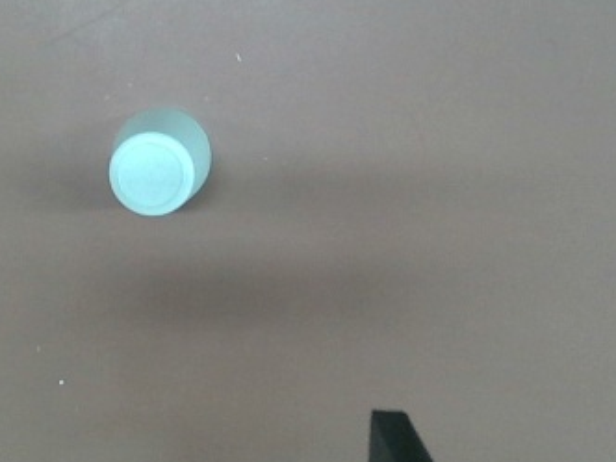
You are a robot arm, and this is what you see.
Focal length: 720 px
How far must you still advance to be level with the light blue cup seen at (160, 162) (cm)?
31.4
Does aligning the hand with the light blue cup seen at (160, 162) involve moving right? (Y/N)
N
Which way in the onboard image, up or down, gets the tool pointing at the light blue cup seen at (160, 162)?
up
